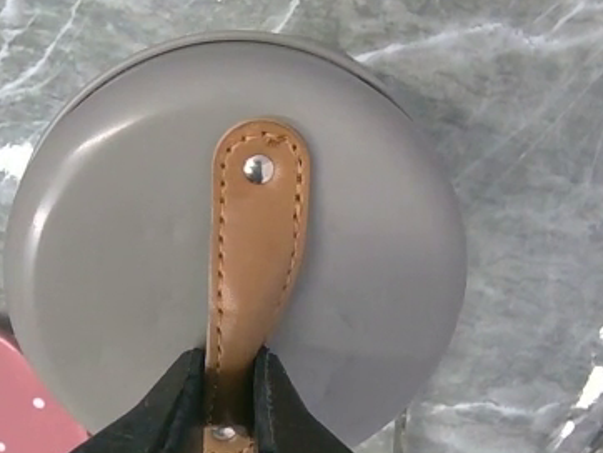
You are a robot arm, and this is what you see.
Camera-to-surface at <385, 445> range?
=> about 34.9 centimetres
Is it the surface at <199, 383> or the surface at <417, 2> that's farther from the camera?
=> the surface at <417, 2>
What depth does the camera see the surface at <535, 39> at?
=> about 28.9 centimetres
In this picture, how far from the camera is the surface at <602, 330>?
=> about 32.5 centimetres
